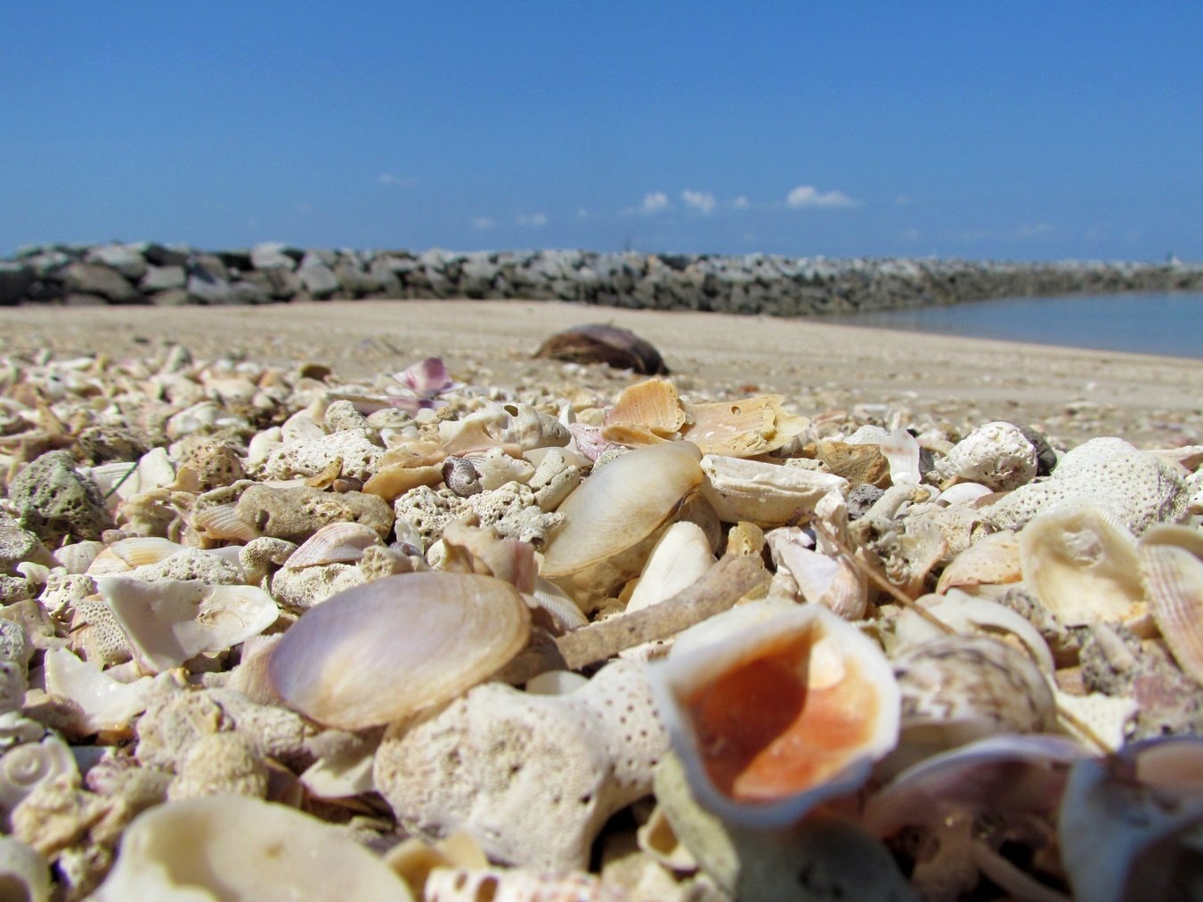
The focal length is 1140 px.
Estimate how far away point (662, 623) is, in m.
0.16
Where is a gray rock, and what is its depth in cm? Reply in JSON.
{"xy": [59, 499], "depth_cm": 21.9}
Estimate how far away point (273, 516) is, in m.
0.20
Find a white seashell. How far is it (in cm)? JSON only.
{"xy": [253, 892], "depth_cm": 11.3}
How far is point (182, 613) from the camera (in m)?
0.17
